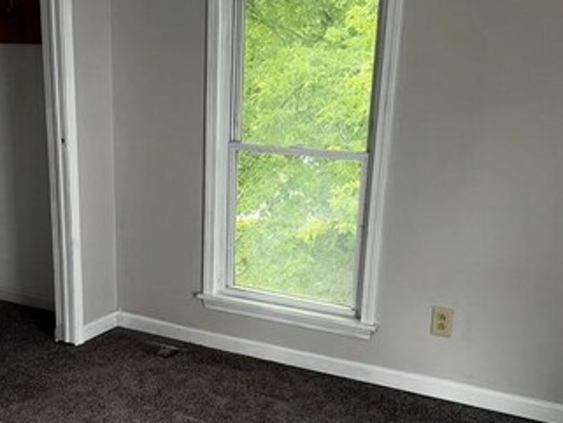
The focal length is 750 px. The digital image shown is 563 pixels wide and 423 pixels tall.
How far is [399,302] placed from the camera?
10.4ft

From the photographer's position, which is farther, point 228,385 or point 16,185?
point 16,185

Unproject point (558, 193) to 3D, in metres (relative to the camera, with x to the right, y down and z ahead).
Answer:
(0.96, -0.05, 2.83)

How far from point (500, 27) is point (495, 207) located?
63cm

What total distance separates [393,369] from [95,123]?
1.73 metres

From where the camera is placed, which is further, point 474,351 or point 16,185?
point 16,185

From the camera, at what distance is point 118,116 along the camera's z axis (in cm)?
354

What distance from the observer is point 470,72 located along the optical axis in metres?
2.88

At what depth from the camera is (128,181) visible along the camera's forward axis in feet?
11.8

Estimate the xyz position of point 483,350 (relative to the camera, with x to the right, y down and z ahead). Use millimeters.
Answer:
(782, 549, 3050)

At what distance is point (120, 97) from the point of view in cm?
352

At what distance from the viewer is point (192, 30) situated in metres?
3.30

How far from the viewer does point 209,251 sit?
3485mm

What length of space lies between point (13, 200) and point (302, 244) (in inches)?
66.5

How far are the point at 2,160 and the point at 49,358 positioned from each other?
1230mm

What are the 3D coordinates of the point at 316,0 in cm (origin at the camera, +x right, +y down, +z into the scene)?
(13, -82, 312)

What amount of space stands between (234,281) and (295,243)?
40 cm

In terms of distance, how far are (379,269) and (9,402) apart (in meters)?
1.61

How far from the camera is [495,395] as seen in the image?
3062 mm

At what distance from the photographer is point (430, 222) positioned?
9.96 ft

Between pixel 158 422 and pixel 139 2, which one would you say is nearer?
pixel 158 422
